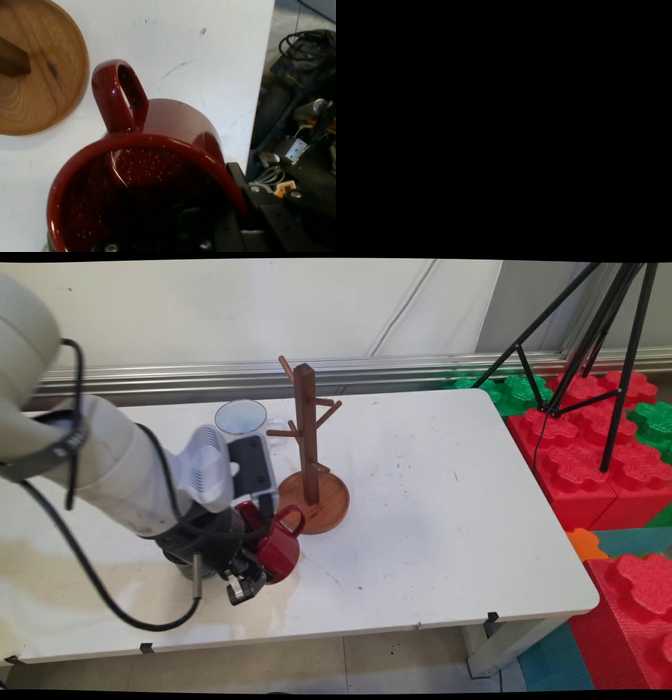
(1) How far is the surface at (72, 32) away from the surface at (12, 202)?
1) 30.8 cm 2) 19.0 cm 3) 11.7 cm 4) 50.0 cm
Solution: 2
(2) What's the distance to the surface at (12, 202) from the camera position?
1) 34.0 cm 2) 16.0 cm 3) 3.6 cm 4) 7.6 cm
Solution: 1
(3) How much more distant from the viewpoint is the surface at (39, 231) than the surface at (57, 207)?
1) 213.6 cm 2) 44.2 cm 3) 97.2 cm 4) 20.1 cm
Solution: 4
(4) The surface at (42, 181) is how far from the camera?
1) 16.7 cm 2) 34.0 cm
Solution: 2
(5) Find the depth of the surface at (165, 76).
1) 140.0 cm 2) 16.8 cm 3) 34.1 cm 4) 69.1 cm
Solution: 3
